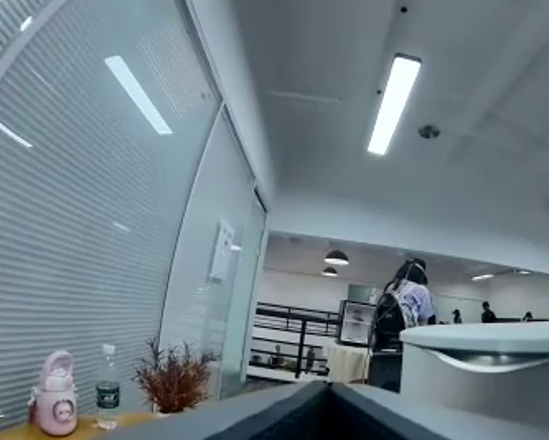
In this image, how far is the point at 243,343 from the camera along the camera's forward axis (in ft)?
9.310

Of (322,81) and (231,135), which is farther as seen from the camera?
(322,81)

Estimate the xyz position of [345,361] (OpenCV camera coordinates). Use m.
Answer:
(0.613, 1.287, 1.951)

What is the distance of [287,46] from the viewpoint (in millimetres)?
2360

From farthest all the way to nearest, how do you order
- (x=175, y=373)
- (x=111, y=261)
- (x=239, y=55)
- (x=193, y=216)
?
(x=239, y=55)
(x=193, y=216)
(x=111, y=261)
(x=175, y=373)

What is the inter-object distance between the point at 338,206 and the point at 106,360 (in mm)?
3258

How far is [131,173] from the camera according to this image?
0.961 meters

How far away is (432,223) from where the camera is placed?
3.195 meters

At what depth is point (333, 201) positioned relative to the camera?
349.0cm

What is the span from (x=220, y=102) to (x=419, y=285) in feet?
5.933

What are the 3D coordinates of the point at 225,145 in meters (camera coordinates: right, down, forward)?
(-0.357, -0.530, 1.814)

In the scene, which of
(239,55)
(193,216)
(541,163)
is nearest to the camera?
(193,216)

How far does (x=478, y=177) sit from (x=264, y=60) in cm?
358.7

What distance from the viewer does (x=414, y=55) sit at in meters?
2.055

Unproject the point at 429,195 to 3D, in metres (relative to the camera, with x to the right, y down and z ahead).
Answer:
(2.319, -0.454, 3.348)

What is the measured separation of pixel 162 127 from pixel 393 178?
3.307 metres

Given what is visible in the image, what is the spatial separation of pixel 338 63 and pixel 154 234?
95.27 inches

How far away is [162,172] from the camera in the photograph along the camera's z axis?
1.163 m

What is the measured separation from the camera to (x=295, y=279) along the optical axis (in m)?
4.920

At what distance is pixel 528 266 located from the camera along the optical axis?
8.933 feet

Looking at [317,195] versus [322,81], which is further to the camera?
[317,195]

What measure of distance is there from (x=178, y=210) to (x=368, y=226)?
2.676 meters

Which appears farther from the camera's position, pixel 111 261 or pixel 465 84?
pixel 465 84
